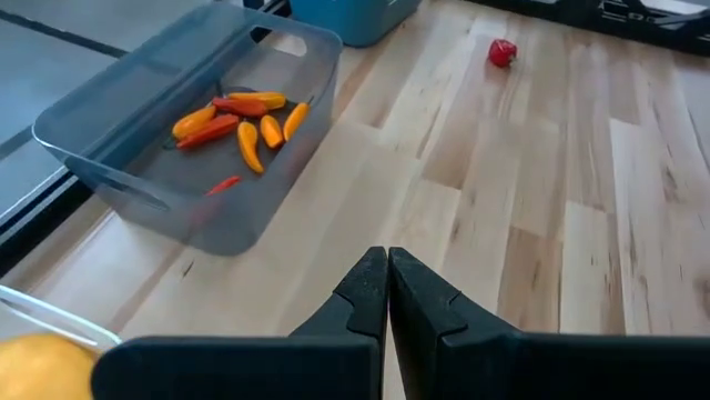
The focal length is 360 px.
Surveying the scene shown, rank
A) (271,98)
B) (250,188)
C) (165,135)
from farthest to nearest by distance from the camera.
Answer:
(271,98), (165,135), (250,188)

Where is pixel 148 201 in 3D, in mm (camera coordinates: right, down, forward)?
(-127, -1, 217)

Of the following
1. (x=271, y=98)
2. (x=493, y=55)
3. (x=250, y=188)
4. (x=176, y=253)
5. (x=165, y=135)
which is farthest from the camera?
(x=493, y=55)

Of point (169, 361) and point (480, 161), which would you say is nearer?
point (169, 361)

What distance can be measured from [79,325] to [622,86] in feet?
1.817

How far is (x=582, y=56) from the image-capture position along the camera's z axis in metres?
0.466

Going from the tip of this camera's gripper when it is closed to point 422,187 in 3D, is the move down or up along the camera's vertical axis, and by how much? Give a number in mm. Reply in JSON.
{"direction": "up", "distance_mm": 33}

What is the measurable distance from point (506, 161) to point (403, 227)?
131 millimetres

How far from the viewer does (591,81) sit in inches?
16.96

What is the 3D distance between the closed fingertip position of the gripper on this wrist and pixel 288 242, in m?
0.172

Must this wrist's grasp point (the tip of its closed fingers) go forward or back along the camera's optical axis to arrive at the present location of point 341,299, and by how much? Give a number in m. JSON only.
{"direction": "back", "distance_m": 0.039}

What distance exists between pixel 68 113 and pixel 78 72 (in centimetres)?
202.2

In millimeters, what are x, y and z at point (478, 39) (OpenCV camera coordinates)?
(160, -216, 472)

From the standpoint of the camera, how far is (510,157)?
34.1 cm

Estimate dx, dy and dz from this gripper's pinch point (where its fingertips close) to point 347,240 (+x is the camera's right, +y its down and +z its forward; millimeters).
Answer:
(-17, 9, 165)

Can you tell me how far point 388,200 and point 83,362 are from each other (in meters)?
0.220

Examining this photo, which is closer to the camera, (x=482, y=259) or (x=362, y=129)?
(x=482, y=259)

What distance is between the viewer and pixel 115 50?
1905mm

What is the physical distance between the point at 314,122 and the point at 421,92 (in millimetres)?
153

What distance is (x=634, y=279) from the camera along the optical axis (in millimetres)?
271

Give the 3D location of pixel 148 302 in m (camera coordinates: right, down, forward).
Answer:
(-0.138, 0.065, 0.235)

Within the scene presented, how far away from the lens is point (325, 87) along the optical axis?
0.296 metres

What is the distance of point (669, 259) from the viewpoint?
0.932 ft

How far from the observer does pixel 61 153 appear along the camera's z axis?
205 mm

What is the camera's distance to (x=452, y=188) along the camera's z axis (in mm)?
313

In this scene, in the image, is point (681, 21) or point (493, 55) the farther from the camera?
point (681, 21)

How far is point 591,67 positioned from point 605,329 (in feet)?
1.159
